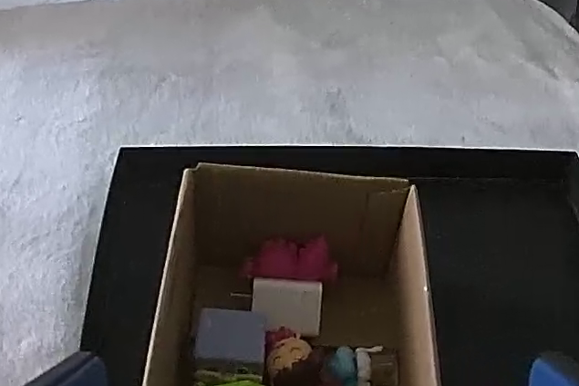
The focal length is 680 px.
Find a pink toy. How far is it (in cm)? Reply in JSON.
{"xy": [290, 258], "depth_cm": 45.3}
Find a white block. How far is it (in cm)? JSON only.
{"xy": [290, 304], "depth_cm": 42.9}
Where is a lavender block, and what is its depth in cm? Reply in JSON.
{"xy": [231, 338], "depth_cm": 39.7}
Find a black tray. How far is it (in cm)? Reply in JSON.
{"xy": [511, 265], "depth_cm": 52.0}
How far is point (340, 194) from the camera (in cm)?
44.4
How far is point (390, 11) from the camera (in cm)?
83.3
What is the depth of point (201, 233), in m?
0.461
